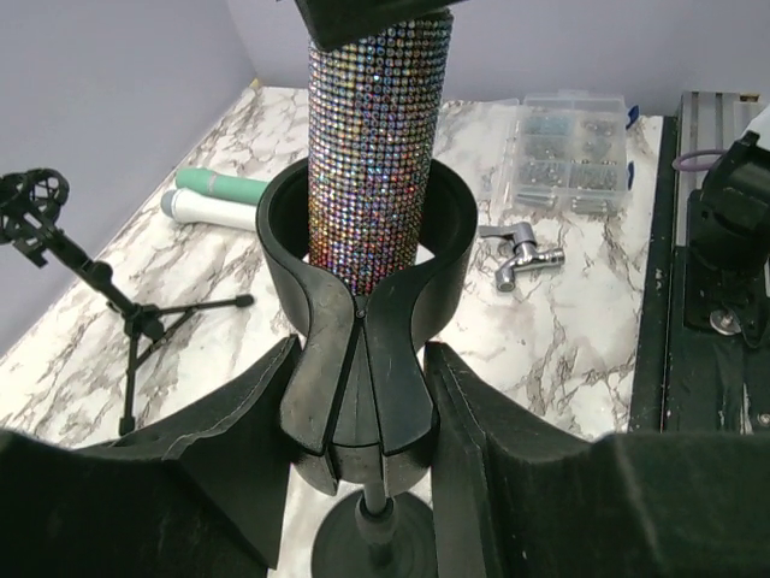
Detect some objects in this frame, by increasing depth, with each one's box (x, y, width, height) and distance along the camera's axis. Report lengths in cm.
1. black mini tripod: [0, 169, 254, 267], 44.4 cm
2. silver metal faucet: [478, 222, 87, 71], 53.0 cm
3. clear plastic organizer box: [496, 92, 133, 121], 62.2 cm
4. white microphone: [160, 189, 96, 43], 65.3 cm
5. green microphone: [176, 167, 92, 39], 67.1 cm

